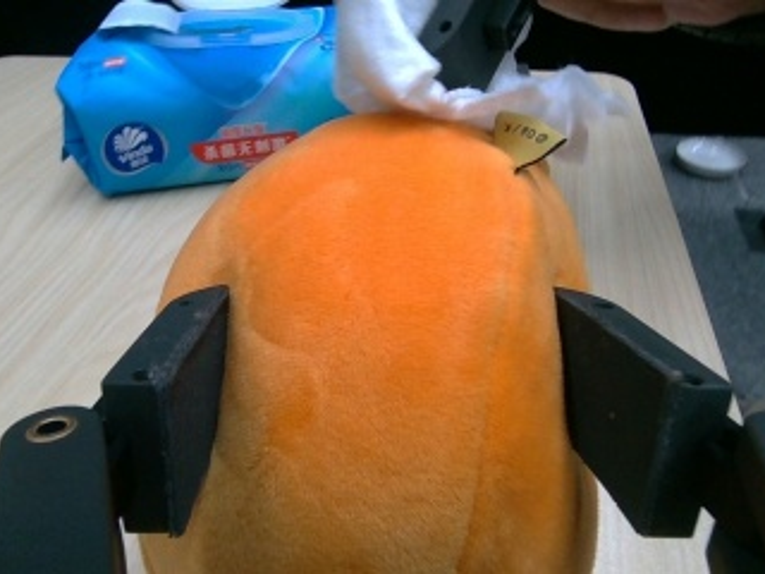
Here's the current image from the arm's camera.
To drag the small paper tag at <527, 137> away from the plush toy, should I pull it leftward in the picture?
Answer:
No.
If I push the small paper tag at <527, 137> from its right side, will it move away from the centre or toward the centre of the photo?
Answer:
Toward the centre.
